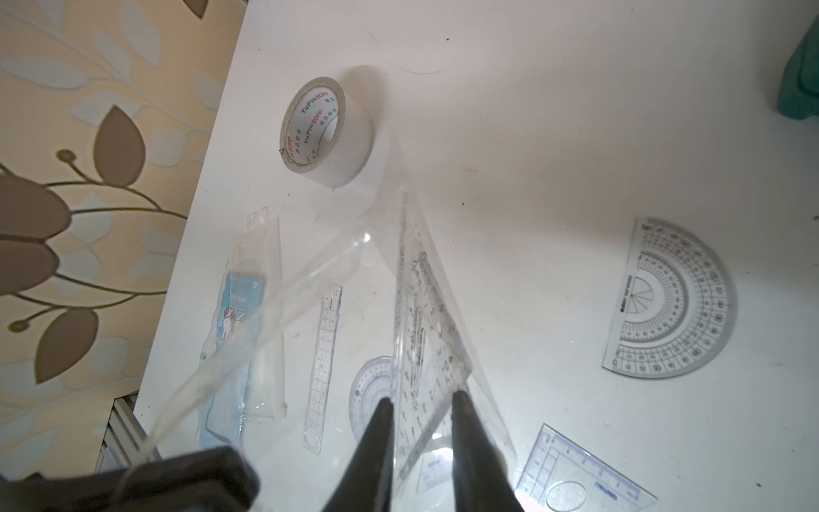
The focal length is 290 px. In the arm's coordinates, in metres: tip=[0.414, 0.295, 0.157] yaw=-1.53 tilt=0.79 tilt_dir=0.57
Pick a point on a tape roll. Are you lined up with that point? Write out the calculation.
Tape roll: at (337, 134)
Going straight down, the gripper lands at: (503, 356)
Error right in the picture ≈ -0.137 m
Error up in the picture ≈ 0.187 m
Picture right, in the arm's axes = (cos(yaw), sin(yaw)) = (cos(-1.53), sin(-1.53)) = (0.041, -0.999)
Picture up, in the arm's axes = (-sin(yaw), cos(yaw)) = (0.999, 0.041)
Move = error right × picture right + error up × picture up = -0.137 × (0.041, -0.999) + 0.187 × (0.999, 0.041) = (0.181, 0.145) m
Goal = tip + move = (0.414, 0.295) + (0.181, 0.145) = (0.595, 0.440) m
Length of the move = √(0.181² + 0.145²) = 0.232 m
Lined up (within 0.02 m)? 0.232 ≥ 0.02, so no
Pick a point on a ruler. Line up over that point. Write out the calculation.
Ruler: at (328, 318)
Going straight down, the gripper lands at: (503, 356)
Error right in the picture ≈ -0.184 m
Error up in the picture ≈ 0.023 m
Picture right, in the arm's axes = (cos(yaw), sin(yaw)) = (cos(-1.53), sin(-1.53)) = (0.041, -0.999)
Picture up, in the arm's axes = (-sin(yaw), cos(yaw)) = (0.999, 0.041)
Move = error right × picture right + error up × picture up = -0.184 × (0.041, -0.999) + 0.023 × (0.999, 0.041) = (0.015, 0.185) m
Goal = tip + move = (0.414, 0.295) + (0.015, 0.185) = (0.429, 0.480) m
Length of the move = √(0.015² + 0.185²) = 0.186 m
Lined up already (within 0.02 m)? 0.186 ≥ 0.02, so no
